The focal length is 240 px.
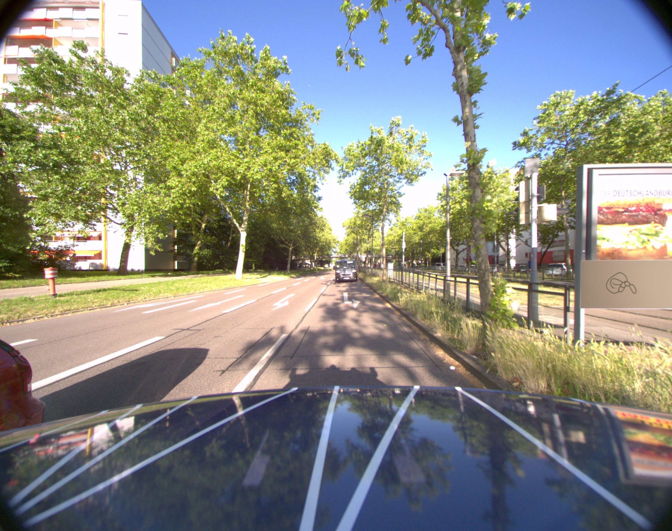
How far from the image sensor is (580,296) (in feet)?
10.7

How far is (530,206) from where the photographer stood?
5648mm

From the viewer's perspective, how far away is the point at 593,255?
316 centimetres

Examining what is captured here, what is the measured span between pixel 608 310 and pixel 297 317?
6.96 meters

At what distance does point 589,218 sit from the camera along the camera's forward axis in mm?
3189

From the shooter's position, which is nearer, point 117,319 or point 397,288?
point 117,319

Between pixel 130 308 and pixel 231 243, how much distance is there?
3129 cm

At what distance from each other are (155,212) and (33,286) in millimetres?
8046

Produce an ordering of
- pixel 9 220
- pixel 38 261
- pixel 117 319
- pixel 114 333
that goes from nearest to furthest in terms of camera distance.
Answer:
pixel 114 333
pixel 117 319
pixel 9 220
pixel 38 261

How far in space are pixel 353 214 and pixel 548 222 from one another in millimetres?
22819

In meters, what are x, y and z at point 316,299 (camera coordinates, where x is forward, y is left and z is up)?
(12.11, 1.04, -1.59)

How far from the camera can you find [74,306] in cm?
933

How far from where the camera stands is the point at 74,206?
14.7 metres

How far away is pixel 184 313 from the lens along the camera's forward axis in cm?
912

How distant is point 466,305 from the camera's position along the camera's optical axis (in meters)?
6.35

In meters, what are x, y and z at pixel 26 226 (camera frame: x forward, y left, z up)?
(14.21, 18.71, 2.49)

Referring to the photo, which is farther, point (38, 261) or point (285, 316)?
point (38, 261)

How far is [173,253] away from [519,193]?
48.9 metres

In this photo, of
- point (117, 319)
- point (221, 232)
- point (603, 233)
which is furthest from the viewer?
point (221, 232)

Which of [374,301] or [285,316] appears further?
[374,301]

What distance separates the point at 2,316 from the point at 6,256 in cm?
1050

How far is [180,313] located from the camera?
30.3 feet

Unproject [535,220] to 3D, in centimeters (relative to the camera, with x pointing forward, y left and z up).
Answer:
(544, -456, 109)
